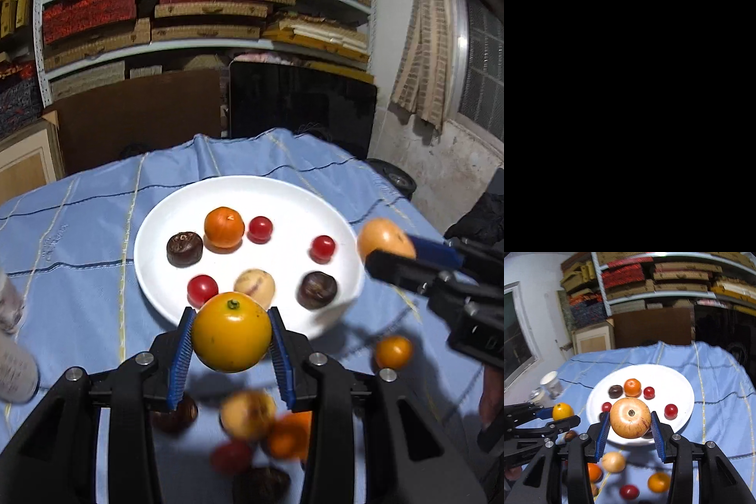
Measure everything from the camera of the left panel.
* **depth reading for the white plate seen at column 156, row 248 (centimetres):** 25.7
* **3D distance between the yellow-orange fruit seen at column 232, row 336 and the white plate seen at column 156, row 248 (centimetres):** 19.9
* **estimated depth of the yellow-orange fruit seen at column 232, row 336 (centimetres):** 8.9
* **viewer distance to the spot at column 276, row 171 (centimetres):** 42.2
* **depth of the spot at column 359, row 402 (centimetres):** 6.6
